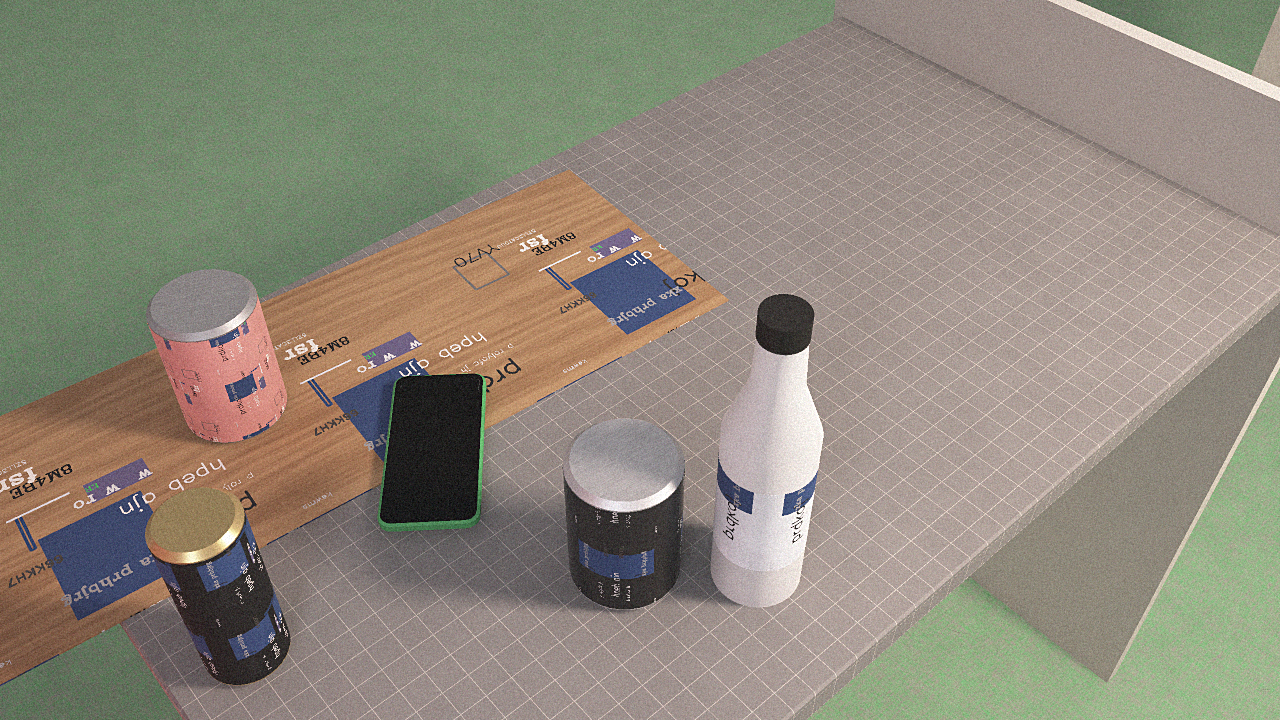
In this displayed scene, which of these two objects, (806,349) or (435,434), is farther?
(435,434)

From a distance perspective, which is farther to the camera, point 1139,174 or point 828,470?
point 1139,174

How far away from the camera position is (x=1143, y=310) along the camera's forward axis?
3.207 ft

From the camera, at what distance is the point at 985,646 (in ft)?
5.085

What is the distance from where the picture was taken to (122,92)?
98.14 inches

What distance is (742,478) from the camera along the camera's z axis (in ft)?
2.264

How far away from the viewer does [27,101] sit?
2.467 metres

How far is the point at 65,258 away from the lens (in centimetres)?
210.7

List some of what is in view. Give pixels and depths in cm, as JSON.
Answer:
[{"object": "can", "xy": [218, 354], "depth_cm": 80.7}]

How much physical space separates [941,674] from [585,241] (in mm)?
822

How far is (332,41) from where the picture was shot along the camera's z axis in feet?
8.673

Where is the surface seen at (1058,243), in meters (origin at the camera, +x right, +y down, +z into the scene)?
(0.365, -0.102, 1.039)

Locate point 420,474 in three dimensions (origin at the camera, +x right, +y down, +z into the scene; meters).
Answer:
(-0.155, 0.081, 0.839)

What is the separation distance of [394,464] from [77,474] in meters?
0.227

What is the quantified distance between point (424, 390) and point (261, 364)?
0.121 m

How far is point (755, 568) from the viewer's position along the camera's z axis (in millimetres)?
743

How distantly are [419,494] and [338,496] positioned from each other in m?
0.059
